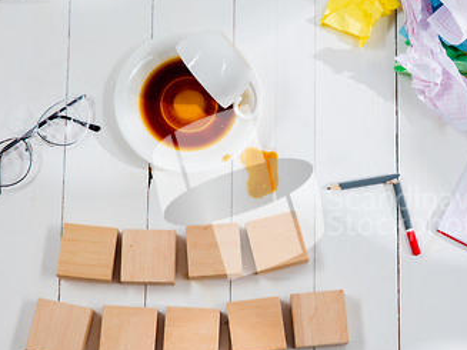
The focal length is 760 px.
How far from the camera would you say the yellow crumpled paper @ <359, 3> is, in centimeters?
about 79.7 centimeters
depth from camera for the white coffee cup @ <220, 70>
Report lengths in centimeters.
about 72.6 centimeters
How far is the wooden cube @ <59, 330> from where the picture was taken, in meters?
about 0.759 meters
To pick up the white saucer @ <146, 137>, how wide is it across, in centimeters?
about 14.0 centimeters
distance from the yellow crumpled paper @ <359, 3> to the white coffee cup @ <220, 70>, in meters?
about 0.173 meters
